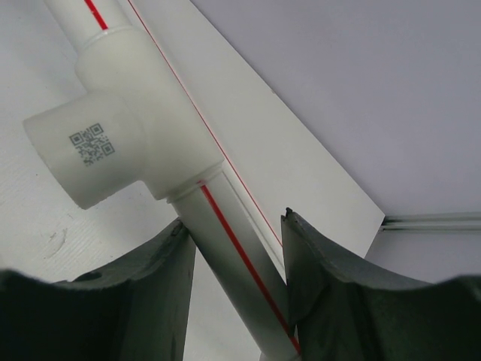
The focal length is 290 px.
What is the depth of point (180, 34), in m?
0.547
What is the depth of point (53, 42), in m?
0.452
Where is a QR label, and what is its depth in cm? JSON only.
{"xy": [92, 144], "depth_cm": 9.8}
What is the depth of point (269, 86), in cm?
62.3
